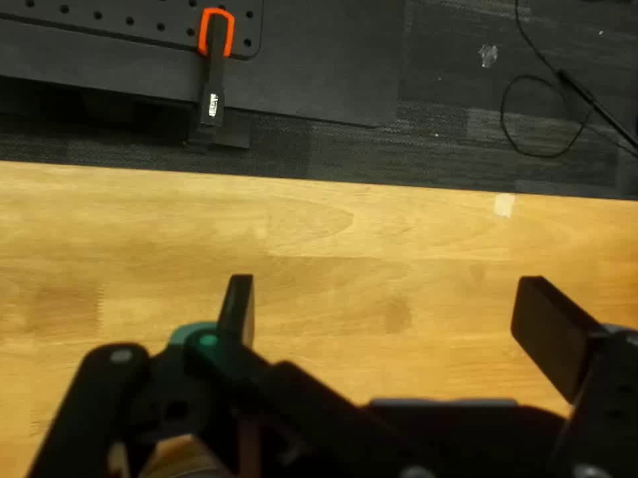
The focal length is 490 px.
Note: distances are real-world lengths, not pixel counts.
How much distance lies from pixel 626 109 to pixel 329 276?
5.259ft

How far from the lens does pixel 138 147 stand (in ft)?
3.767

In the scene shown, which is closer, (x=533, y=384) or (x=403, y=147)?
(x=533, y=384)

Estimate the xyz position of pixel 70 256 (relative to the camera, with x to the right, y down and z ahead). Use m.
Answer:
(-0.206, 0.015, 0.395)

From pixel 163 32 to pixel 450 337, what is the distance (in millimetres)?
420

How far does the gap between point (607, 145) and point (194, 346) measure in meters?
1.824

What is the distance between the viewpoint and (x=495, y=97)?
1.485 metres

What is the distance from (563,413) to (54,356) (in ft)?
1.774

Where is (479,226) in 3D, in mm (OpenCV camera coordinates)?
(168, -14, 523)

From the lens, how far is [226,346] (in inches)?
4.42

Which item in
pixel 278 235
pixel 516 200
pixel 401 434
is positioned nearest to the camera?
pixel 401 434

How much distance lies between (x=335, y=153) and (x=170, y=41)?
0.878 meters

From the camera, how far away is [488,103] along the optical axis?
1.477 metres

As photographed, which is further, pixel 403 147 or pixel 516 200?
pixel 403 147

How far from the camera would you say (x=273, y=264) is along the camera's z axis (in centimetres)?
45.2

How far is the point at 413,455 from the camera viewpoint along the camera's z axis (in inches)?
2.83

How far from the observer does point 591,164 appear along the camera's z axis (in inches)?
63.42

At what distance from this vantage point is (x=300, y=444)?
0.080 metres

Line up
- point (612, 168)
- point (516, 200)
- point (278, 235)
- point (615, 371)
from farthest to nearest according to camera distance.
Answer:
point (612, 168)
point (516, 200)
point (278, 235)
point (615, 371)

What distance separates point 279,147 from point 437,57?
0.543m

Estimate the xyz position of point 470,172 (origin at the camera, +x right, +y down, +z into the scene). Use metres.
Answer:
(0.443, -0.197, 1.464)

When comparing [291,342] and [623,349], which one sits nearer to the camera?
[623,349]

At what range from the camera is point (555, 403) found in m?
0.570
